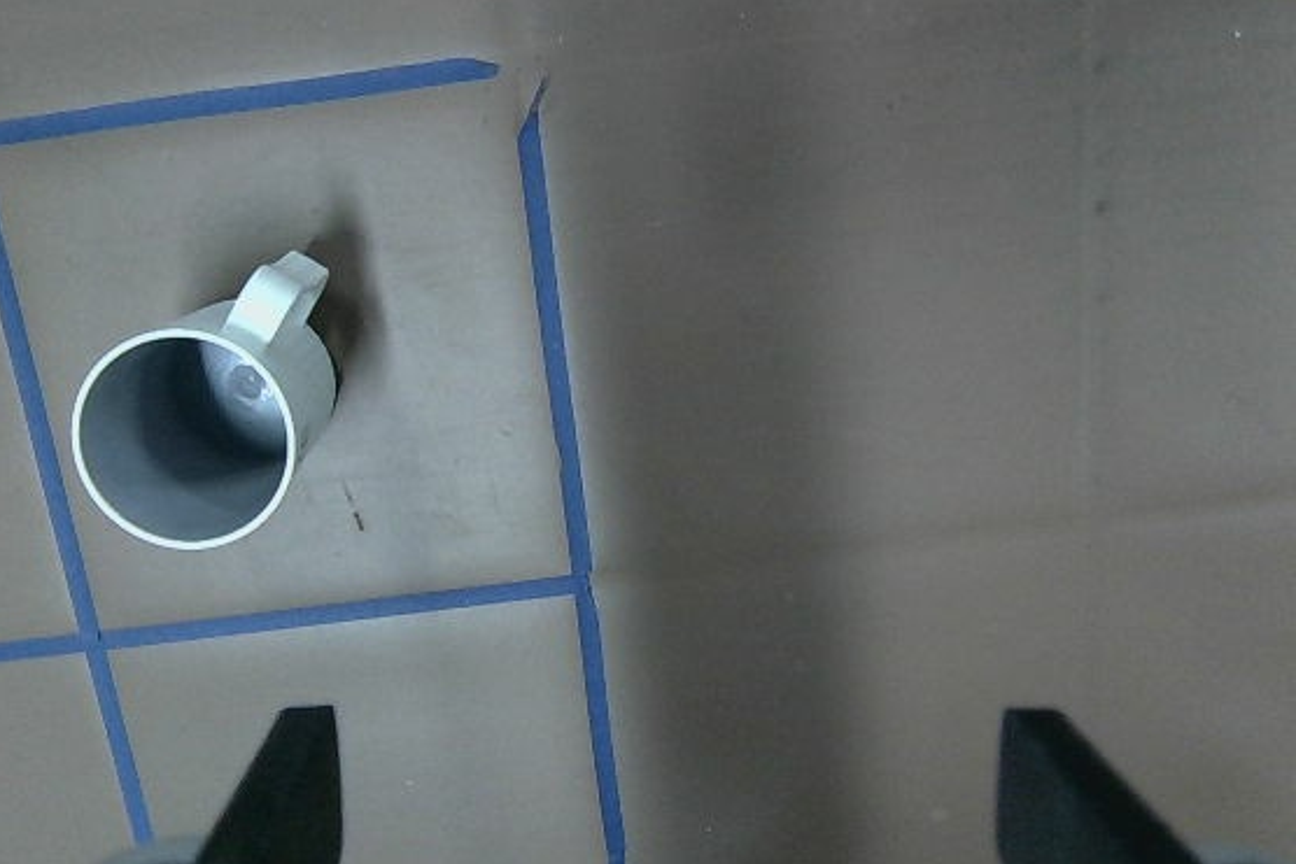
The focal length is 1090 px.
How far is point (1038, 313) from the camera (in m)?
0.481
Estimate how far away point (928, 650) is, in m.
0.521
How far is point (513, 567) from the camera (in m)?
0.508
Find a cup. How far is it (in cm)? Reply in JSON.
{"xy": [201, 413], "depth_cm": 48.5}
